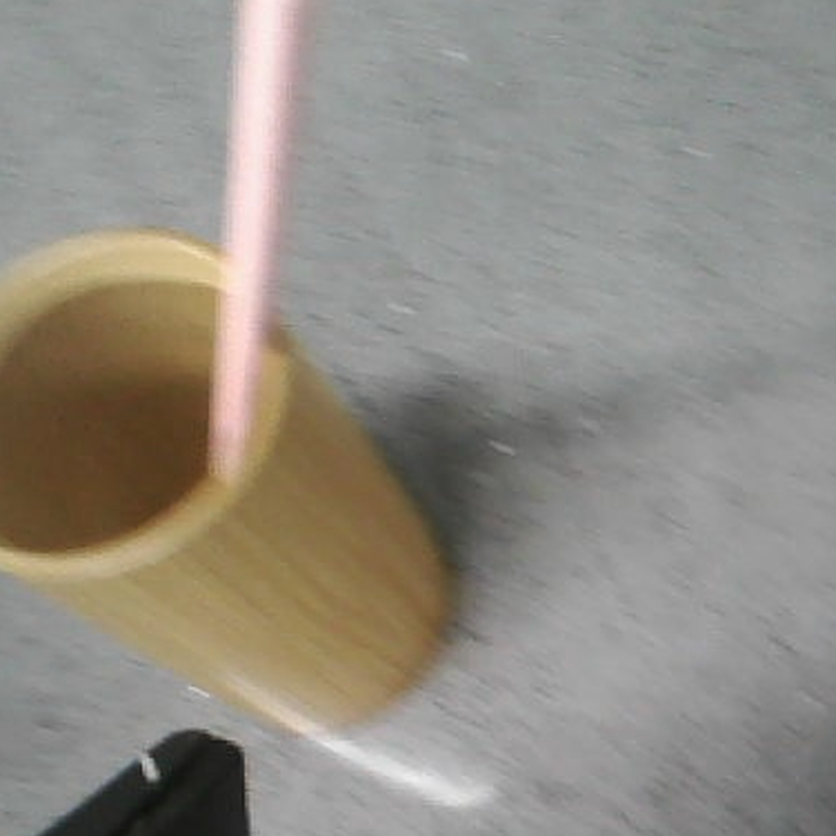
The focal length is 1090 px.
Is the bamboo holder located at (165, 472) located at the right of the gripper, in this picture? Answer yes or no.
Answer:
no
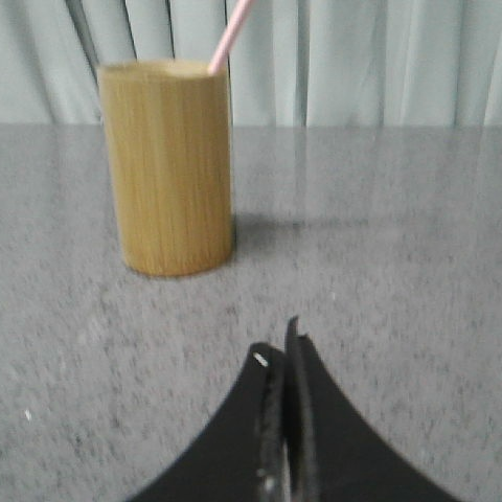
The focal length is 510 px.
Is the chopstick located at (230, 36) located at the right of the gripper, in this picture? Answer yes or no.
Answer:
no
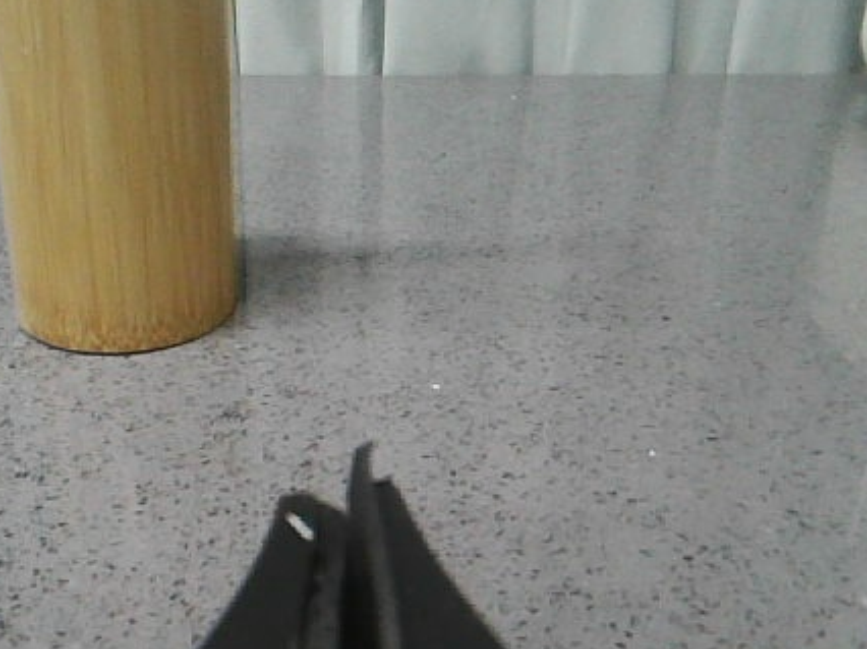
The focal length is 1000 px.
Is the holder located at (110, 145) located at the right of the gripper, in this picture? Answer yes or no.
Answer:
no
